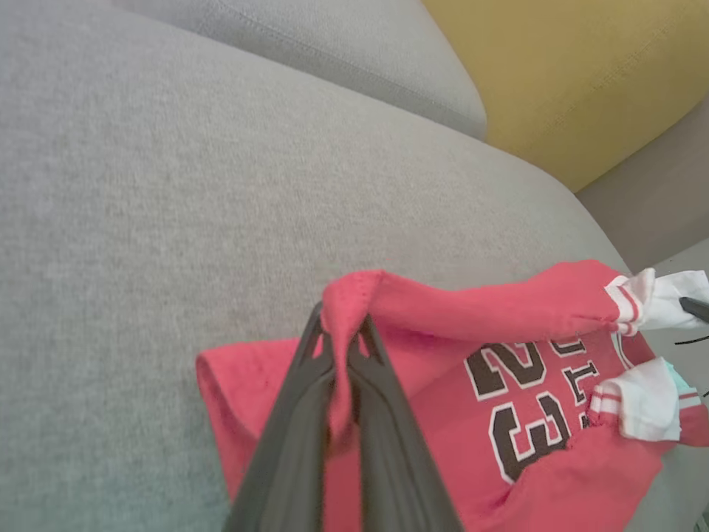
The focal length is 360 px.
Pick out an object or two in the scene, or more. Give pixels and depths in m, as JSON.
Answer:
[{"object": "yellow cushion", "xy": [575, 74], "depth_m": 0.645}]

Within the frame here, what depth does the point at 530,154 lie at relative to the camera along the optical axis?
2.416 ft

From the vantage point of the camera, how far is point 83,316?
0.120 metres

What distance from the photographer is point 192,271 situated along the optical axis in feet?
0.493

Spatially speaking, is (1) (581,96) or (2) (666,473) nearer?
(2) (666,473)

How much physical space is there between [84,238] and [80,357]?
0.048m

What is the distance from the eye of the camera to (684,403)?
12.08 inches

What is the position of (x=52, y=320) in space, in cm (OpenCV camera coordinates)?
(-10.2, 1.8, 11.4)

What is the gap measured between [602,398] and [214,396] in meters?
0.269

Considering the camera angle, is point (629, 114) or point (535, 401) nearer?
point (535, 401)

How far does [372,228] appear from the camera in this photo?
0.229 metres

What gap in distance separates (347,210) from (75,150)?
0.140m

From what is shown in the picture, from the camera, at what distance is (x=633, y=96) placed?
650 mm

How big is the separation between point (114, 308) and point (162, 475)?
0.061 metres

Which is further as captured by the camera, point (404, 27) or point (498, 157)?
point (404, 27)

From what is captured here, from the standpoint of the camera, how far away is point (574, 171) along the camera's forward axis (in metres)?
0.800

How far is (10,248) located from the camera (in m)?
0.118

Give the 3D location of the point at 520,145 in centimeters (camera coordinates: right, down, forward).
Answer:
(32.8, -23.7, 73.6)
